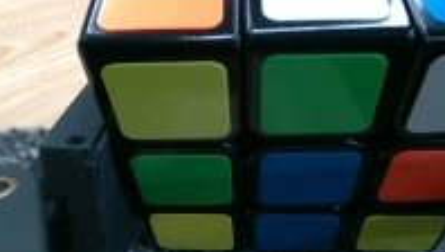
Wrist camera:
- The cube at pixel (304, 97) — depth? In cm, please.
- Looks like 7.0 cm.
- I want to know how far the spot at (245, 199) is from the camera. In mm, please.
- Somewhere near 91 mm.
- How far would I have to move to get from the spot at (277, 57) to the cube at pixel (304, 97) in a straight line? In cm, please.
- Around 0.9 cm.
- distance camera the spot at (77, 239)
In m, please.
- Roughly 0.078 m.
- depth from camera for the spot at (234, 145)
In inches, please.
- 3.1 in or so.
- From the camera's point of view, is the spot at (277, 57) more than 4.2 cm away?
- yes
